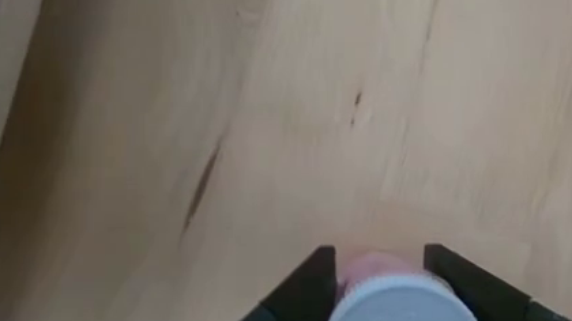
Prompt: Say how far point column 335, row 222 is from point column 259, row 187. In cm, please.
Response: 2.5 cm.

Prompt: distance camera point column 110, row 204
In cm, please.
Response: 13.8 cm.

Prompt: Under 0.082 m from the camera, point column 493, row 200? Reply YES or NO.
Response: NO.

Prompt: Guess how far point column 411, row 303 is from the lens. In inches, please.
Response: 2.5 in.

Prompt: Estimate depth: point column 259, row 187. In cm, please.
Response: 13.1 cm.

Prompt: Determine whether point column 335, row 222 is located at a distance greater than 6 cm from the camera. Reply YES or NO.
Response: YES.

